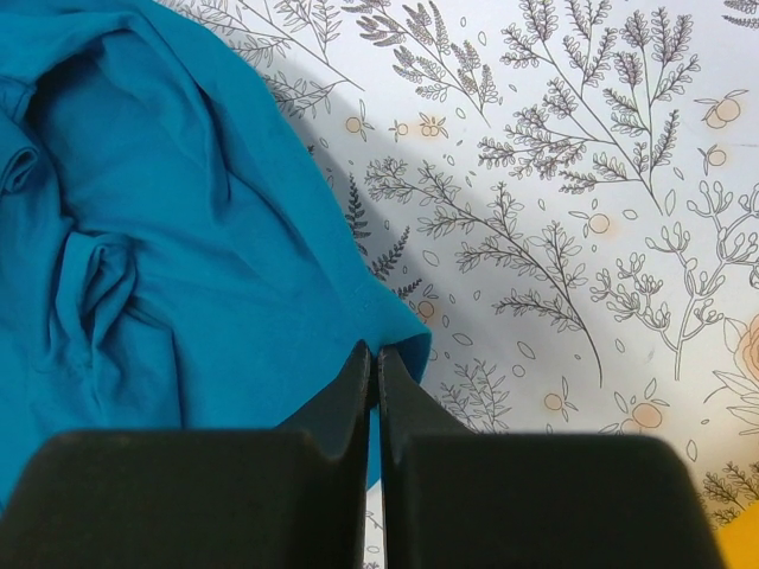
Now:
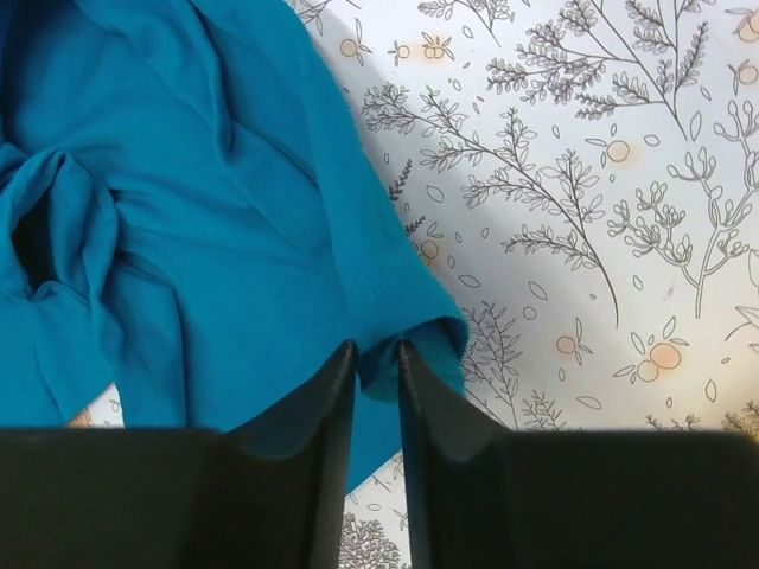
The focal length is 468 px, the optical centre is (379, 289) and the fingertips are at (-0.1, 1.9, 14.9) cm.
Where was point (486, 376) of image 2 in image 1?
[478, 428]
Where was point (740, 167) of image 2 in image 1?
[713, 241]
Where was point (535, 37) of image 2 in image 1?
[522, 119]
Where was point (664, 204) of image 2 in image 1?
[643, 273]
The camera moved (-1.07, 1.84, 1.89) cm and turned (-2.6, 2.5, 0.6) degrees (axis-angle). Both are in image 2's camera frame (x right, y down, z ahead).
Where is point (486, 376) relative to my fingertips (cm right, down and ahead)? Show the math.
Same point in image 1: (478, 428)
Lens distortion: small
With the camera's turn undone = (478, 428) rotated by (2.6, -2.5, -0.6) degrees = (457, 403)
Parallax in x = 457 - 486 = -29 px
Pixels from centre = 457 - 379 = 78 px
Depth = (focal length · move right - pixels from centre · move ahead) / parallax = (468 · (-1.07) - 78 · 1.89) / (-29) = (-500.76 - 147.42) / (-29) = -648.18 / (-29) = 22.4 cm
Right of the camera = (x - centre x) · depth / focal length = (486 - 379) · 22.4 / 468 = 5.1 cm
Down from the camera = (y - centre y) · depth / focal length = (376 - 289) · 22.4 / 468 = 4.2 cm
From the fingertips = (right, down, depth) - fingertips = (5.1, 4.2, 22.4) - (-0.1, 1.9, 14.9) = (5.2, 2.3, 7.5) cm
Is that point where the fingertips would close? no
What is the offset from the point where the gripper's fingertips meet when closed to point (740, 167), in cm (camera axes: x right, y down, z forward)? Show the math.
Same point in image 1: (713, 241)
Lens distortion: small
With the camera's turn undone = (713, 241) rotated by (2.6, -2.5, -0.6) degrees = (684, 218)
Parallax in x = 684 - 740 = -56 px
Pixels from centre = 684 - 379 = 305 px
Depth = (focal length · move right - pixels from centre · move ahead) / parallax = (468 · (-1.07) - 305 · 1.89) / (-56) = (-500.76 - 576.45) / (-56) = -1077.21 / (-56) = 19.2 cm
Right of the camera ≈ 15.0 cm
Down from the camera ≈ -5.1 cm
From the fingertips = (right, down, depth) - fingertips = (15.0, -5.1, 19.2) - (-0.1, 1.9, 14.9) = (15.1, -7.0, 4.3) cm
Is that point where the fingertips would close? no
